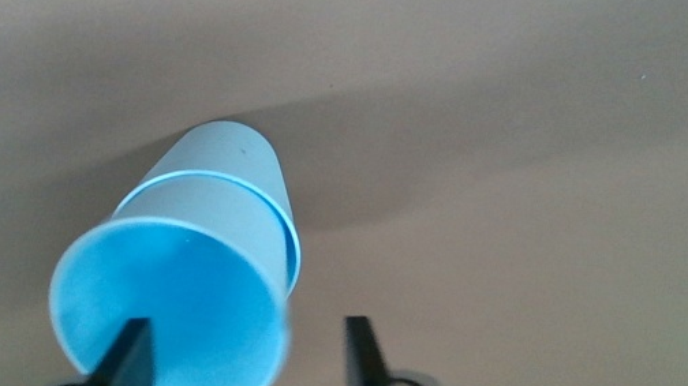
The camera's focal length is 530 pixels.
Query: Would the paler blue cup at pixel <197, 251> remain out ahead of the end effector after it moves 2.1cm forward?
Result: Yes.
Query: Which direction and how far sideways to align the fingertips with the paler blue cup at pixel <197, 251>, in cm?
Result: 2 left
